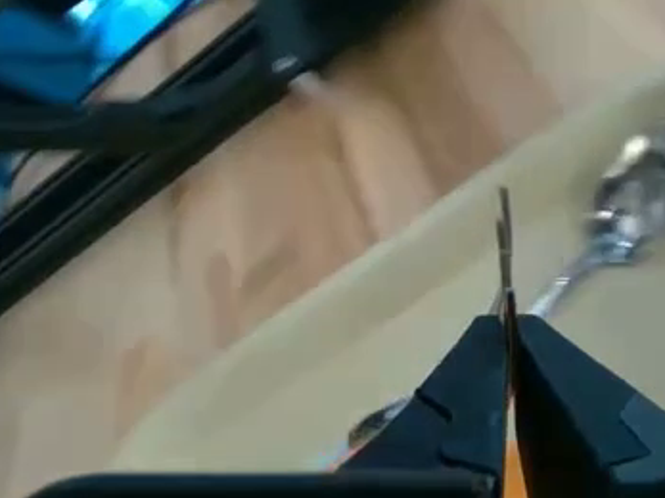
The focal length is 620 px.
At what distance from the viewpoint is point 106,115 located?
0.392 meters

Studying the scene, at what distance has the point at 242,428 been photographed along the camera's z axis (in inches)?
11.48

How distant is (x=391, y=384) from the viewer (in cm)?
24.9

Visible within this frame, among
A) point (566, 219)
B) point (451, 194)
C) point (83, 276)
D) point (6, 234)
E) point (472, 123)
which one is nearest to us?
point (566, 219)

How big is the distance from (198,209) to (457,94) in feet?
0.582

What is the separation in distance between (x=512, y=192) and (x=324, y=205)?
0.109 meters

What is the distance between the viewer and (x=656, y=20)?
0.239 metres

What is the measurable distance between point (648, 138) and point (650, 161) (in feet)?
0.040

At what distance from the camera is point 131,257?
1.371 feet

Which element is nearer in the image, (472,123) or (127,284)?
(472,123)

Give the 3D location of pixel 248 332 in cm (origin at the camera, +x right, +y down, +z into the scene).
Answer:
(-3.9, 4.1, 31.8)

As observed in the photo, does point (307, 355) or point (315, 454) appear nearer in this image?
point (315, 454)

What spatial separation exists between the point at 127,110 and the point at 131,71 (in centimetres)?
17.0

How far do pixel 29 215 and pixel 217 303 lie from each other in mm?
216

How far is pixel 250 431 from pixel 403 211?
0.393 feet

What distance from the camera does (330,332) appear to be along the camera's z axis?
0.280 metres

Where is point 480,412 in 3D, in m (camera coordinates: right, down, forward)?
(0.017, 0.018, 0.068)

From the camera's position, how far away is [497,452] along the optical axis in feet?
0.196

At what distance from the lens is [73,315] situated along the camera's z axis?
1.416 ft

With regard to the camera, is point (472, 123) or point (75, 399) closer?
point (472, 123)

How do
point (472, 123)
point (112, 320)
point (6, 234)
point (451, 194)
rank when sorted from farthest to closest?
1. point (6, 234)
2. point (112, 320)
3. point (472, 123)
4. point (451, 194)

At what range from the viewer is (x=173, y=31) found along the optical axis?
20.91 inches

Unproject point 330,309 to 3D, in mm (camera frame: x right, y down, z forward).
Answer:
(1, 26, 279)
